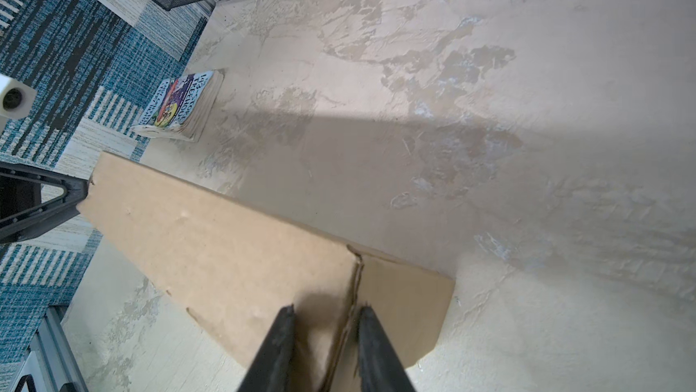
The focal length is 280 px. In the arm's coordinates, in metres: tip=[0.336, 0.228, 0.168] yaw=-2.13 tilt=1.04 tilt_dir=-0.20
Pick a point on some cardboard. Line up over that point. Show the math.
Cardboard: at (237, 262)
Spot straight below the gripper: (323, 326)
Offset right in the picture ~ -0.040 m
Offset up in the picture ~ 0.023 m
Picture right, in the arm's axes = (cos(yaw), sin(yaw)) = (cos(-2.13), sin(-2.13)) = (-0.531, -0.848)
Picture up, in the arm's axes = (-sin(yaw), cos(yaw)) = (0.848, -0.531)
Move = offset right * picture right + offset up * picture up = -0.040 * (-0.531, -0.848) + 0.023 * (0.848, -0.531) = (0.041, 0.022) m
Goal = tip + move = (0.336, 0.228) + (0.041, 0.022) = (0.377, 0.250) m
Distance to move = sqrt(0.041**2 + 0.022**2) = 0.047 m
Lined up before moving (within 0.02 m)? 0.047 >= 0.02, so no
